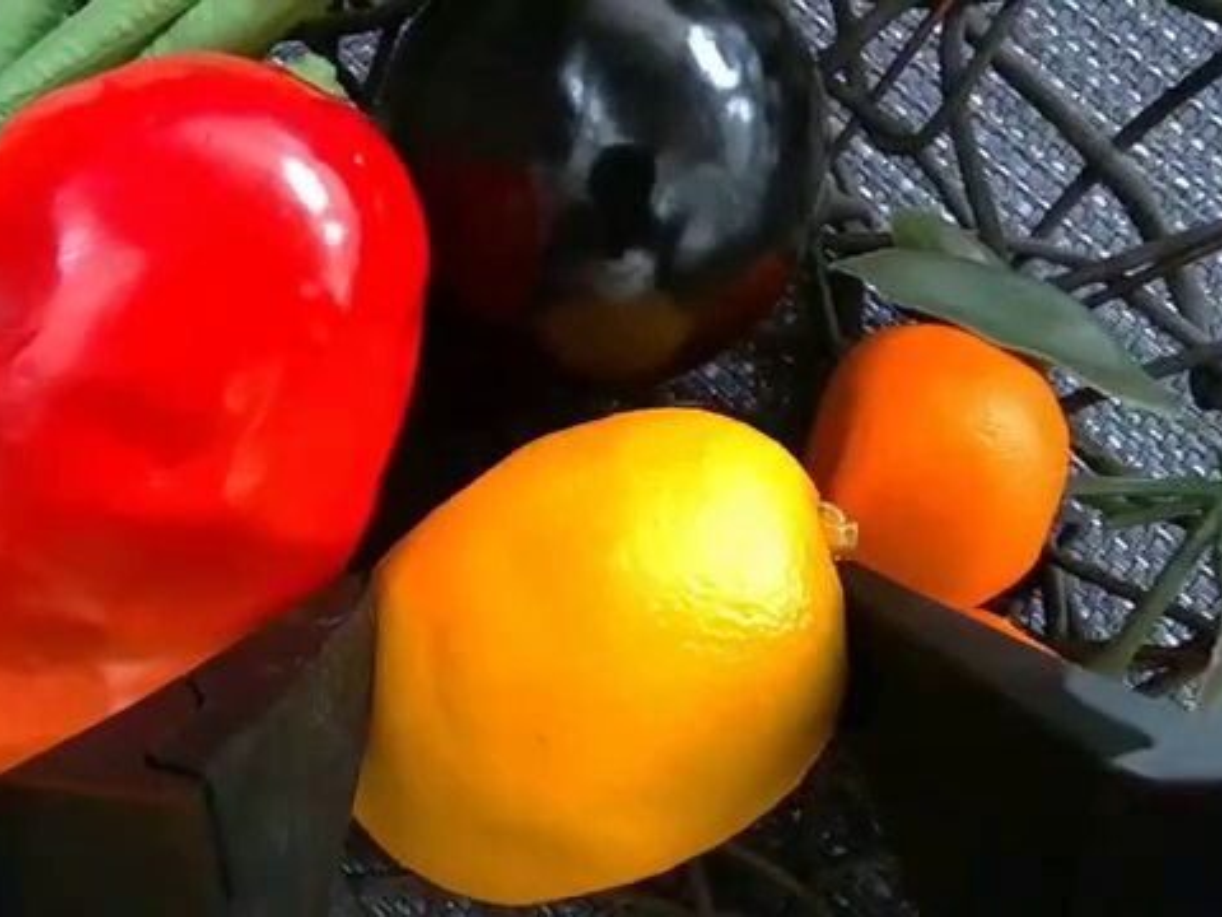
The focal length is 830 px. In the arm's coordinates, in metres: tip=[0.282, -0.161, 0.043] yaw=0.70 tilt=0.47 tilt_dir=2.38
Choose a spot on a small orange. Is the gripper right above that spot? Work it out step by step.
Small orange: at (945, 459)
Going straight down, the gripper lands at: (607, 597)
Gap right in the picture ≈ 0.044 m
Gap up in the picture ≈ 0.018 m
Picture right, in the arm's axes = (cos(yaw), sin(yaw)) = (cos(0.70), sin(0.70)) = (0.765, 0.644)
Picture up, in the arm's axes = (-sin(yaw), cos(yaw)) = (-0.644, 0.765)
Move = gap right × picture right + gap up × picture up = 0.044 × (0.765, 0.644) + 0.018 × (-0.644, 0.765) = (0.022, 0.042) m
Target = tip + move = (0.282, -0.161) + (0.022, 0.042) = (0.304, -0.119) m
Length of the move = √(0.022² + 0.042²) = 0.047 m
Lined up (within 0.02 m)? 0.047 ≥ 0.02, so no
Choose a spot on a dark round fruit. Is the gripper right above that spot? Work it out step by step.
Dark round fruit: at (602, 166)
Going straight down, the gripper lands at: (607, 597)
Gap right in the picture ≈ -0.001 m
Gap up in the picture ≈ 0.050 m
Picture right, in the arm's axes = (cos(yaw), sin(yaw)) = (cos(0.70), sin(0.70)) = (0.765, 0.644)
Picture up, in the arm's axes = (-sin(yaw), cos(yaw)) = (-0.644, 0.765)
Move = gap right × picture right + gap up × picture up = -0.001 × (0.765, 0.644) + 0.050 × (-0.644, 0.765) = (-0.033, 0.038) m
Target = tip + move = (0.282, -0.161) + (-0.033, 0.038) = (0.249, -0.123) m
Length of the move = √((-0.033)² + 0.038²) = 0.050 m
Lined up (within 0.02 m)? 0.050 ≥ 0.02, so no
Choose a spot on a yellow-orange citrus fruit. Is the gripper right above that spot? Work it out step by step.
Yellow-orange citrus fruit: at (602, 635)
Going straight down, the gripper lands at: (607, 597)
Gap right in the picture ≈ -0.002 m
Gap up in the picture ≈ -0.002 m
Picture right, in the arm's axes = (cos(yaw), sin(yaw)) = (cos(0.70), sin(0.70)) = (0.765, 0.644)
Picture up, in the arm's axes = (-sin(yaw), cos(yaw)) = (-0.644, 0.765)
Move = gap right × picture right + gap up × picture up = -0.002 × (0.765, 0.644) + (-0.002) × (-0.644, 0.765) = (0.000, -0.003) m
Target = tip + move = (0.282, -0.161) + (0.000, -0.003) = (0.282, -0.164) m
Length of the move = √(0.000² + (-0.003)²) = 0.003 m
Lined up (within 0.02 m)? 0.003 < 0.02, so yes
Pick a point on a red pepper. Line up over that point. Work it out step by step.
Red pepper: at (108, 383)
Going straight down, the gripper lands at: (607, 597)
Gap right in the picture ≈ -0.050 m
Gap up in the picture ≈ 0.023 m
Picture right, in the arm's axes = (cos(yaw), sin(yaw)) = (cos(0.70), sin(0.70)) = (0.765, 0.644)
Picture up, in the arm's axes = (-sin(yaw), cos(yaw)) = (-0.644, 0.765)
Move = gap right × picture right + gap up × picture up = -0.050 × (0.765, 0.644) + 0.023 × (-0.644, 0.765) = (-0.053, -0.015) m
Target = tip + move = (0.282, -0.161) + (-0.053, -0.015) = (0.229, -0.176) m
Length of the move = √((-0.053)² + (-0.015)²) = 0.055 m
Lined up before moving (within 0.02 m)? 0.055 ≥ 0.02, so no
